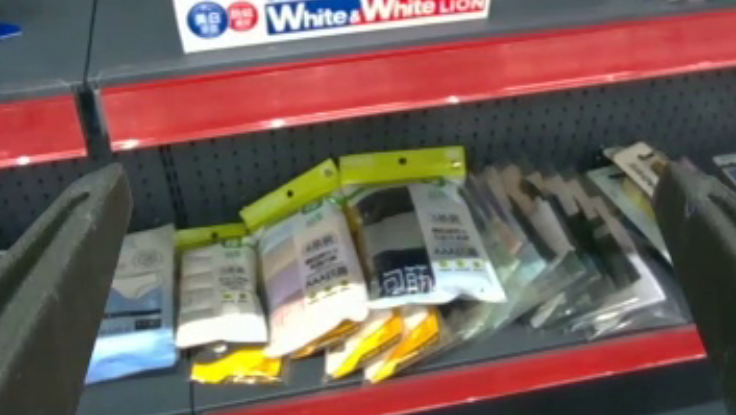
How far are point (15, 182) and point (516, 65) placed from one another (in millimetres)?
597

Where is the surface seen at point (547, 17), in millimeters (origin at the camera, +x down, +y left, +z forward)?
(-126, -118, 468)

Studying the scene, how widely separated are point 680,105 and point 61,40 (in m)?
0.795

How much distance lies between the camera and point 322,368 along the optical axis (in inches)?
28.83

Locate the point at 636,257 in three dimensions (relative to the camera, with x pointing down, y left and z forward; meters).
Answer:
(0.058, -0.309, 0.815)

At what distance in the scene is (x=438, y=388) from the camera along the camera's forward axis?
2.377 feet

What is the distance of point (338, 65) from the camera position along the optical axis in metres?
0.437

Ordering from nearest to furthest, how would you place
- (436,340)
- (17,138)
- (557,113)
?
(17,138) → (436,340) → (557,113)

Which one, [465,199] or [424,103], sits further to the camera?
[465,199]

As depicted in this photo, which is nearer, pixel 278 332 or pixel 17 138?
pixel 17 138

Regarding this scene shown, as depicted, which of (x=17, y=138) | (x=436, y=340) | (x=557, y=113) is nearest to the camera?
(x=17, y=138)

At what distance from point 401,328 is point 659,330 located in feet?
0.923

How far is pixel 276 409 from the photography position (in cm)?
70.6

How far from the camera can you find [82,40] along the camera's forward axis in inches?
17.93

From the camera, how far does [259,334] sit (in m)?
0.727

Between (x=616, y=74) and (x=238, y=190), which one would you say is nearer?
(x=616, y=74)

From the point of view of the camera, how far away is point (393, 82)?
1.467 ft

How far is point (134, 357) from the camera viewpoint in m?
0.716

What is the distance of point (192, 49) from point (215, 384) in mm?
411

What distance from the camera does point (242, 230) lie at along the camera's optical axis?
0.856 metres

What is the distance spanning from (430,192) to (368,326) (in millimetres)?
180

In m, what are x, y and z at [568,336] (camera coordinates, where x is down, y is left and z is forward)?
(0.138, -0.210, 0.743)

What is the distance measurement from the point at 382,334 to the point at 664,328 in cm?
30.5
